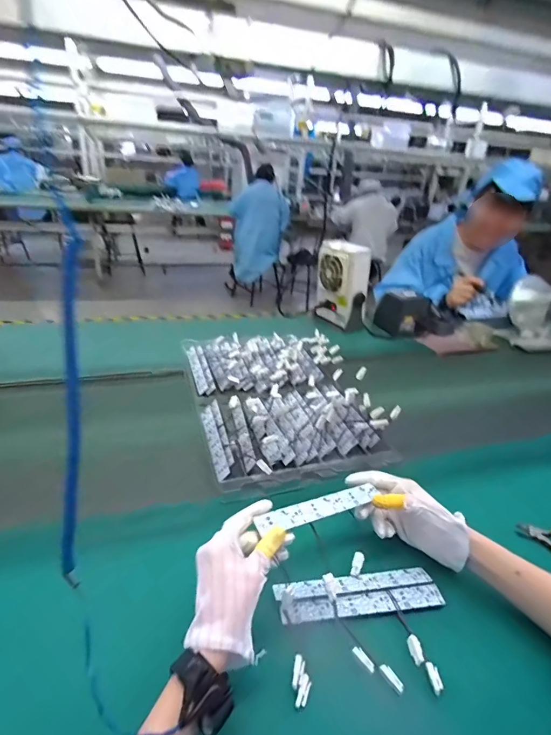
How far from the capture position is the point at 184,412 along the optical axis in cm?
72.8

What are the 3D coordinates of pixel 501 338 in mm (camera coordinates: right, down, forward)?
(713, -93, 1211)

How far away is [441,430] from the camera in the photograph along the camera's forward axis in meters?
1.11

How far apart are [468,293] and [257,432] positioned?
3.000 feet

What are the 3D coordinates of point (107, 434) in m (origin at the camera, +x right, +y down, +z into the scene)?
(-0.290, 0.116, 0.661)

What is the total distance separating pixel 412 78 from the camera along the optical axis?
813 mm

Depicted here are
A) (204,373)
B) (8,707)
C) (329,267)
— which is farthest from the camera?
(329,267)

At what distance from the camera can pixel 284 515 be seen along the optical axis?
0.43m

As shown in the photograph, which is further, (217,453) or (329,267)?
(329,267)

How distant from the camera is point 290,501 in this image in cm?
57.5

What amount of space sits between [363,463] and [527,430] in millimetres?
726

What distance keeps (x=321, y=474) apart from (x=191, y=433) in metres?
0.26

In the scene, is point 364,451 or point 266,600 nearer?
point 266,600

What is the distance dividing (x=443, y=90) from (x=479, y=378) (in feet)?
2.34

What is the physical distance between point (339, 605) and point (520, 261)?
151.7 centimetres

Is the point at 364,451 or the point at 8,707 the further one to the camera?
the point at 364,451

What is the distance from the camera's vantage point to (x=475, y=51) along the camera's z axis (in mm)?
700

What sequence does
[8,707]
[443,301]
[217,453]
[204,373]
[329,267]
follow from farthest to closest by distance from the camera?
[443,301] > [329,267] > [204,373] > [217,453] > [8,707]

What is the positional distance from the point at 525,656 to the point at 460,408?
752 mm

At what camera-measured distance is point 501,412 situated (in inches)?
43.46

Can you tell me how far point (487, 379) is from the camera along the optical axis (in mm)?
1098

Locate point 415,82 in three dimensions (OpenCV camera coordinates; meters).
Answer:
(0.298, -0.607, 0.819)

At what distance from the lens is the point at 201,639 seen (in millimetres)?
328
